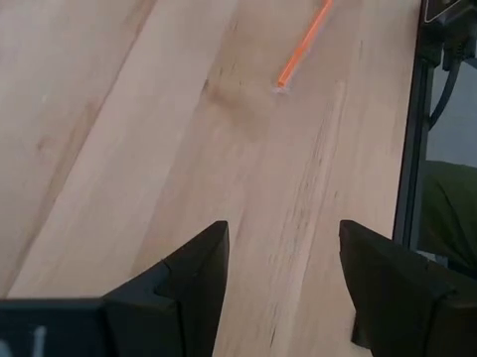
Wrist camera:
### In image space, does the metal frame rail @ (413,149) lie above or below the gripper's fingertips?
above

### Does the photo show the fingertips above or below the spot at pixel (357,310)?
above

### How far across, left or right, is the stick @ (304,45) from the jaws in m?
right: 0.024 m

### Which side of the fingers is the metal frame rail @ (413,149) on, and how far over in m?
right: 0.110 m

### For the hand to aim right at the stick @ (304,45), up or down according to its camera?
up

